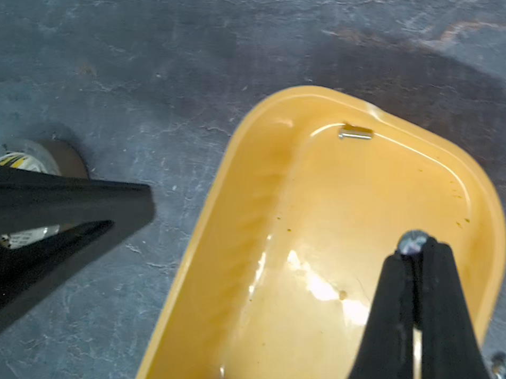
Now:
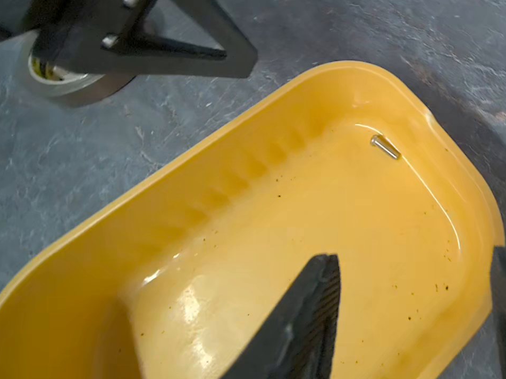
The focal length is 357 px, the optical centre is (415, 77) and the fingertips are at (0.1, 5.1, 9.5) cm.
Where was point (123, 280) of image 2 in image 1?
[208, 371]
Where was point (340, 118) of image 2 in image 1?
[300, 133]
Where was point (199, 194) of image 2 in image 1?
[221, 276]
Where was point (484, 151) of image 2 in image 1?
[446, 80]
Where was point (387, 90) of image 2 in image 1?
[322, 102]
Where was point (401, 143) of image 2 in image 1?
[367, 123]
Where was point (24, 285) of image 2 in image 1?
out of view
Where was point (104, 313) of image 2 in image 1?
out of view
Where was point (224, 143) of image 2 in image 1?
[213, 225]
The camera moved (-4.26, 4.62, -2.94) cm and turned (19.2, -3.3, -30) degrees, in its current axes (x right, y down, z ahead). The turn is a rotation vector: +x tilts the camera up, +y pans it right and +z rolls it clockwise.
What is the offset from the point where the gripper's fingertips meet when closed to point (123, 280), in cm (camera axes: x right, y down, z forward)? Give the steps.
Match in image 1: (208, 371)
Lens distortion: small, but non-square pixels can throw off triangulation
Depth ≈ 22.0 cm
Right of the camera ≈ -18.0 cm
Down from the camera ≈ 11.7 cm
From the fingertips = (right, down, depth) − fingertips = (-18.0, 11.7, 22.0) − (0.1, 5.1, 9.5) = (-18.1, 6.6, 12.5) cm
Would the fingertips close on that exact spot? no
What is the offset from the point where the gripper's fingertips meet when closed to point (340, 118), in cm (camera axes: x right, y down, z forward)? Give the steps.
Match in image 1: (300, 133)
Lens distortion: small
With the camera's turn undone = (300, 133) rotated by (-19.2, 3.3, 30) degrees = (268, 191)
Shift in y = 191 − 118 = 73 px
Pixels from centre = 191 − 77 = 114 px
Depth = (focal length × move down − pixels from centre × move ahead) ÷ shift = (357 × 4.62 − 114 × (-2.94)) ÷ 73 = (1649.34 − (-335.16)) ÷ 73 = 1984.5 ÷ 73 = 27.2 cm
Right of the camera ≈ -5.7 cm
Down from the camera ≈ 2.9 cm
From the fingertips = (right, down, depth) − fingertips = (-5.7, 2.9, 27.2) − (0.1, 5.1, 9.5) = (-5.8, -2.2, 17.7) cm
Would the fingertips close on that exact spot? no
